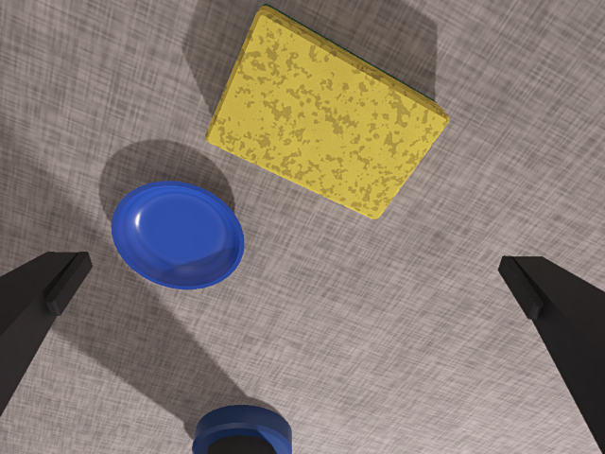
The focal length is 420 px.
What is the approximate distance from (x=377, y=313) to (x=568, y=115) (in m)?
0.17

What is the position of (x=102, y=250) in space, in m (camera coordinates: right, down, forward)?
(-0.133, 0.015, 0.282)

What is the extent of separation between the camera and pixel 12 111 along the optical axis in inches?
9.09

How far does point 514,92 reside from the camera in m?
0.23

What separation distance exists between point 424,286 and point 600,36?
175mm

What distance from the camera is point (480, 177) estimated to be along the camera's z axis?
255mm

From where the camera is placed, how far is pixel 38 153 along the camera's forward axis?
9.62 inches

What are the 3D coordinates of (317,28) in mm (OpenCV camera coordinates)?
(7, -98, 210)

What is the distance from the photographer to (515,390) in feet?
1.20

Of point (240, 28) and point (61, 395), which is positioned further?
point (61, 395)

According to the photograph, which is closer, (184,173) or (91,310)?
(184,173)

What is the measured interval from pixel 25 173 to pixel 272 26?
0.17 meters

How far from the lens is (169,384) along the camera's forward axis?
1.171 feet

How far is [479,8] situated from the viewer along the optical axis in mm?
206

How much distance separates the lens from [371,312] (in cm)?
31.5

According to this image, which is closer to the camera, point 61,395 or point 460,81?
point 460,81

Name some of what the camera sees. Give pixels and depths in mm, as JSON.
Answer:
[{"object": "sponge", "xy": [322, 115], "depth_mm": 206}, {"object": "bowl", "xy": [178, 235], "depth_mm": 271}]

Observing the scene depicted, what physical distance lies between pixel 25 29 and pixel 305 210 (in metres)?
0.17
